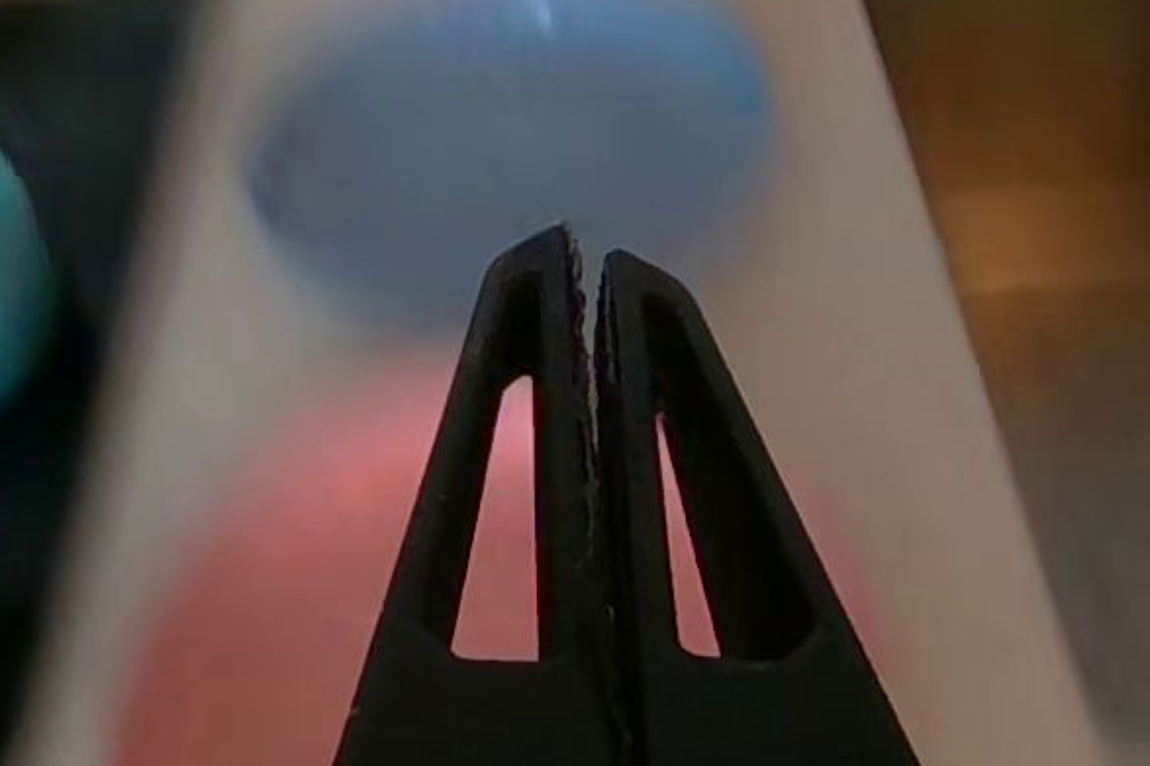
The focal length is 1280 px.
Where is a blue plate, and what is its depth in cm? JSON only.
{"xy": [512, 114], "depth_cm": 52.7}
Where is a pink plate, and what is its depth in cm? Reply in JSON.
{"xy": [281, 710], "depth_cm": 36.1}
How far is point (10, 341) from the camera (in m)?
0.454
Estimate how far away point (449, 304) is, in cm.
45.7
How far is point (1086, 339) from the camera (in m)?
0.680
